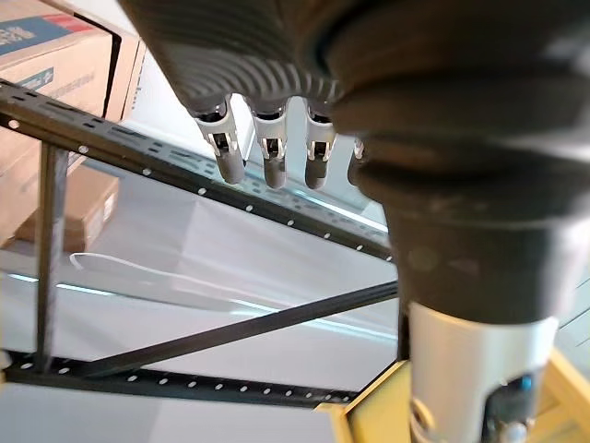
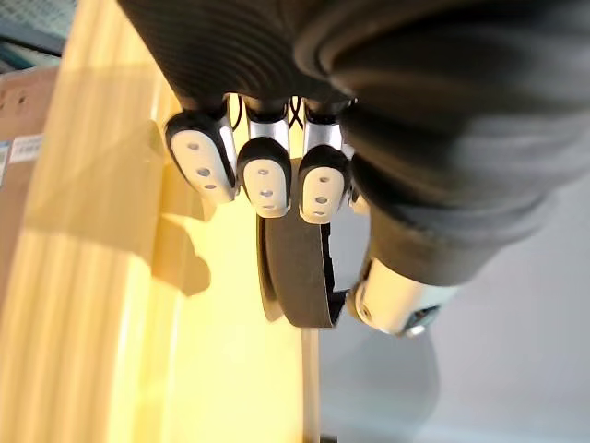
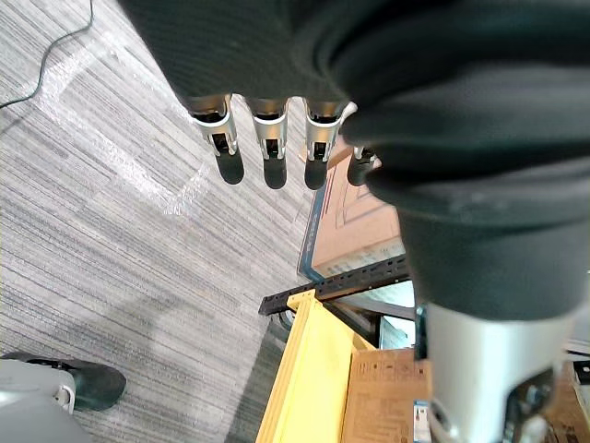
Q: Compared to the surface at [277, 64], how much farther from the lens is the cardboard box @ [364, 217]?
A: 71.2 centimetres.
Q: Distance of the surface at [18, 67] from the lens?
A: 55.4 centimetres.
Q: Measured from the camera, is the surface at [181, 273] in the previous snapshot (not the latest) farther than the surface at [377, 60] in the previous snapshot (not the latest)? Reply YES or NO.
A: YES.
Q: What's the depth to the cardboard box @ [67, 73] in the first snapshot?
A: 58.3 centimetres.
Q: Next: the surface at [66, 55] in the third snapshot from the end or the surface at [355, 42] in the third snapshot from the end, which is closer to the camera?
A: The surface at [355, 42] in the third snapshot from the end.
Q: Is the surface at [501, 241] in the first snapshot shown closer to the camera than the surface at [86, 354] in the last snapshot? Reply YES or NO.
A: YES.
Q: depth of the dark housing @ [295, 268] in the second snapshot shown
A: 20.0 centimetres.
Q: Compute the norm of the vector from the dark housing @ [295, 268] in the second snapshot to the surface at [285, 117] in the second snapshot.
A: 11.2 centimetres.
